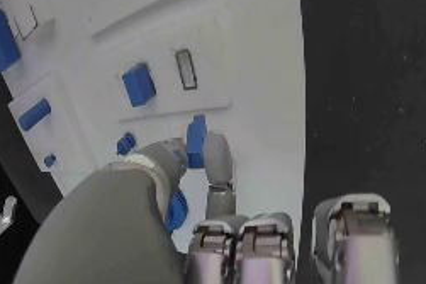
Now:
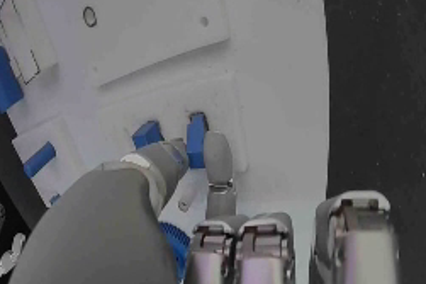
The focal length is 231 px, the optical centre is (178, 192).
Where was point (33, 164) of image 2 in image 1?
[26, 119]
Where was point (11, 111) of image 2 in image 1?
[6, 73]
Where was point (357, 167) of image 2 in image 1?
[334, 104]
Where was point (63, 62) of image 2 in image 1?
[59, 17]
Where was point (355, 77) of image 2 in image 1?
[327, 14]
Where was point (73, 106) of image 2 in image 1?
[68, 59]
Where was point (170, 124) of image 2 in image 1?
[157, 65]
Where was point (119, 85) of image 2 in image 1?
[111, 34]
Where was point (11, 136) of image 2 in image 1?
[6, 100]
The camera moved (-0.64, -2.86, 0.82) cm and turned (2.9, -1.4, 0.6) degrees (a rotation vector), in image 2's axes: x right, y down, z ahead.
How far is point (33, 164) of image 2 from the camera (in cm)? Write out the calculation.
Match in image 1: (26, 119)
Lens distortion: too large to triangulate
Estimated depth ≈ 21.1 cm
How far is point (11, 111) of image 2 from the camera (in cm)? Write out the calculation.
Match in image 1: (6, 73)
Lens distortion: too large to triangulate
Estimated depth ≈ 26.3 cm
